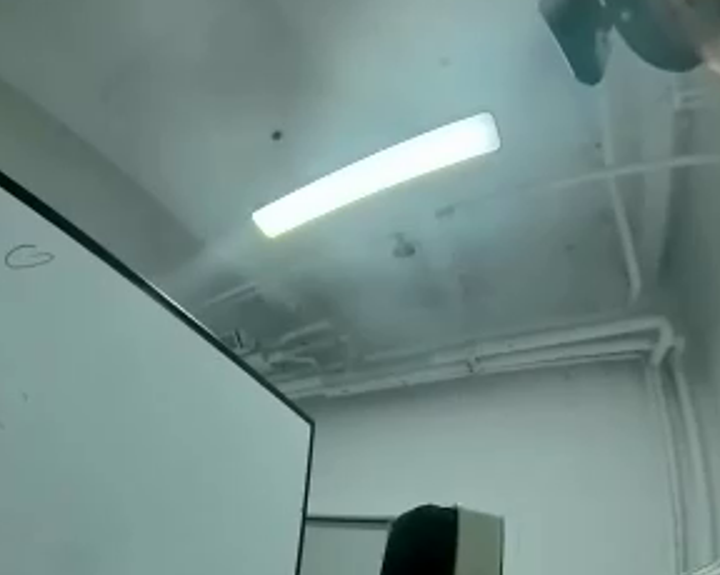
Relative to the camera, is the spot at <1, 251> nearer than the spot at <191, 138>? Return a boolean. Answer: true
Relative to the camera, is the spot at <481, 563> nearer than the spot at <173, 268>? Return a boolean. Answer: true
Relative to the camera, is the spot at <356, 183> nearer than the spot at <321, 563>? Return a boolean. Answer: true
distance from the spot at <421, 156> to the spot at <1, 251> in feet? Answer: 5.5 feet
I need the actual distance from the spot at <321, 563> to the spot at <356, 183>, not the on-screen one. Use feet. Answer: 8.4 feet
what's the real distance the spot at <191, 138> to the spot at <481, 563>
Use feet. Answer: 9.5 feet
